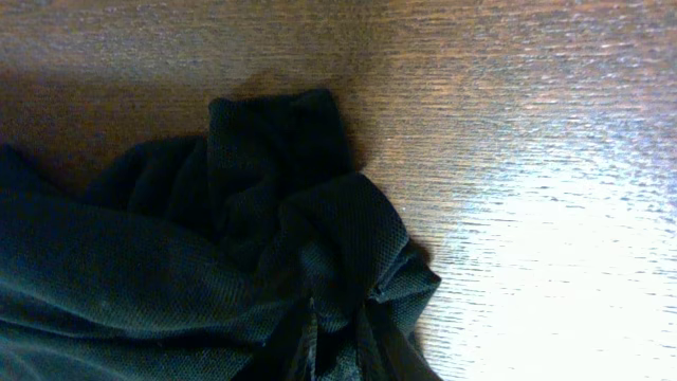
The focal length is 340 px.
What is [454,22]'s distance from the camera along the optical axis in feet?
0.270

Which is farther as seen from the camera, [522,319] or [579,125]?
[522,319]

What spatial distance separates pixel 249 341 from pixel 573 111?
117 millimetres

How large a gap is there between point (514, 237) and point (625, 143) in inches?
1.44

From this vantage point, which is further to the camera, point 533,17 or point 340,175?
point 340,175

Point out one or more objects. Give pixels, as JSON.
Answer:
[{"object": "mesh fabric", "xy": [159, 276]}]

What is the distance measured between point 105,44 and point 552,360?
18.2cm

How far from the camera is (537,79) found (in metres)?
0.083

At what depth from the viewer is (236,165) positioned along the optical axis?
0.329 feet

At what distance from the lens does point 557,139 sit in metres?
0.088

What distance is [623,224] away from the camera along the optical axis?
0.093 meters

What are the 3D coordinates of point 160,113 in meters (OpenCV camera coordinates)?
(-0.058, -0.025, 0.113)

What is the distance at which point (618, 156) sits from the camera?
8.6 cm

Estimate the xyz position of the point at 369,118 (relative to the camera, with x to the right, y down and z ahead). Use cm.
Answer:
(1.0, -2.0, 9.7)

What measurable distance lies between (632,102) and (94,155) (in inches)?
6.57

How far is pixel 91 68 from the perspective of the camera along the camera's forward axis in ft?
0.366

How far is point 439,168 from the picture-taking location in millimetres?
99

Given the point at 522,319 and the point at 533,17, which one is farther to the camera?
the point at 522,319
